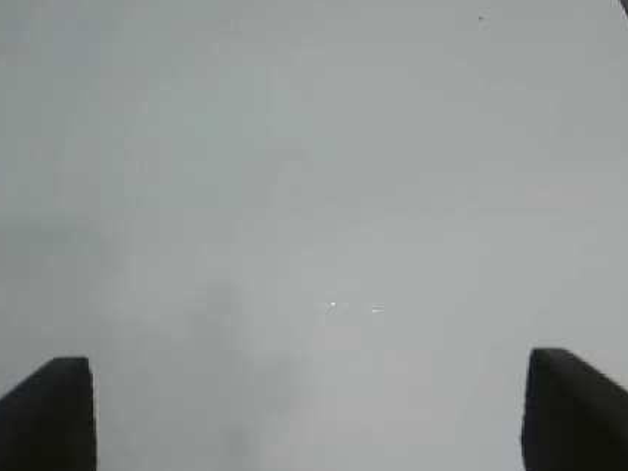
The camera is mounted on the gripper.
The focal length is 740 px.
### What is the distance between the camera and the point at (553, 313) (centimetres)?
38.3 centimeters

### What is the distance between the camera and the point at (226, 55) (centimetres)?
49.7 centimeters

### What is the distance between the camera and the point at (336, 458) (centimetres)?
34.8 centimeters

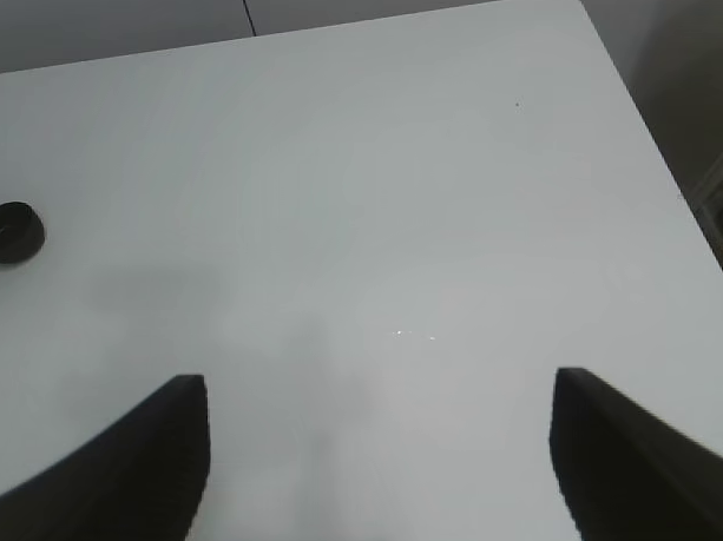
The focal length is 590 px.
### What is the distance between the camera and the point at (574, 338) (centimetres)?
37.8 centimeters

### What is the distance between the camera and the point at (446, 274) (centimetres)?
41.3 centimeters

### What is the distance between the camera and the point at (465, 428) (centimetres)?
35.2 centimeters

